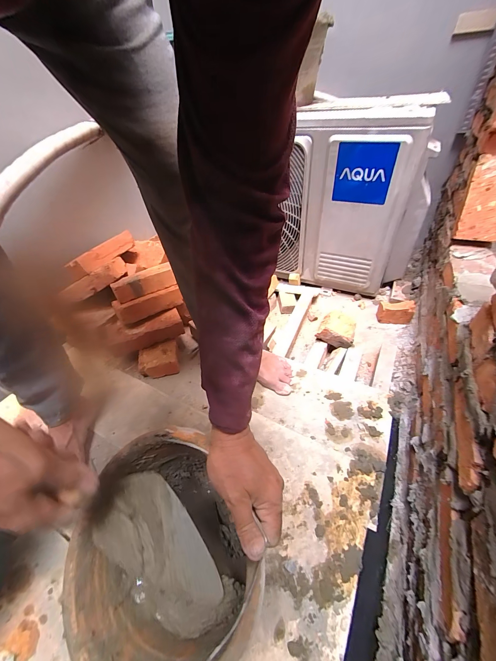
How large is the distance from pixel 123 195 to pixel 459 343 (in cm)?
99.3

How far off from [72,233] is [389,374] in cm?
100.3

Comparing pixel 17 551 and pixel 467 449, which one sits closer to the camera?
pixel 467 449

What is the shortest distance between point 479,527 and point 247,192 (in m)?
0.416

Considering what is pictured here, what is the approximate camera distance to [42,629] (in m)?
0.379

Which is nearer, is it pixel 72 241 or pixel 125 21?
pixel 125 21

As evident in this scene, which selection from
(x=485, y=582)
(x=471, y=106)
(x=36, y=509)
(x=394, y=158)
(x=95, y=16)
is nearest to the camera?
(x=36, y=509)

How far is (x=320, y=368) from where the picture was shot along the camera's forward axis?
731mm

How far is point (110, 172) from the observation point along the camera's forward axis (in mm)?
853

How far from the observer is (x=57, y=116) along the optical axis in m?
0.668

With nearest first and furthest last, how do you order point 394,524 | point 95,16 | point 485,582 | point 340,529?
1. point 485,582
2. point 95,16
3. point 340,529
4. point 394,524

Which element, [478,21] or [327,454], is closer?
[327,454]

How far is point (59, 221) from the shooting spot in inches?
31.57

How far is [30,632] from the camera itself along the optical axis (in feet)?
1.238

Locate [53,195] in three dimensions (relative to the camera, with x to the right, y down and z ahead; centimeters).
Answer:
(-57.2, -39.7, 78.7)

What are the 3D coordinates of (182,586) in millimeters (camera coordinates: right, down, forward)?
(-73, 289, 303)

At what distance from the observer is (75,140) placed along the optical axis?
2.253ft

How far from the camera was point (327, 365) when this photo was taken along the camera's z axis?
2.415ft

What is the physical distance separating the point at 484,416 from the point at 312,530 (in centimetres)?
31.2

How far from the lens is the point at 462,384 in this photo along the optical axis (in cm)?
42.8

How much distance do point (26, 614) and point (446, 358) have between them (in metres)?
0.796

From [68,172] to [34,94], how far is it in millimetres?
203

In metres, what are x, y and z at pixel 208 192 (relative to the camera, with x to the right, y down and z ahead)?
(-0.033, -0.114, 0.221)
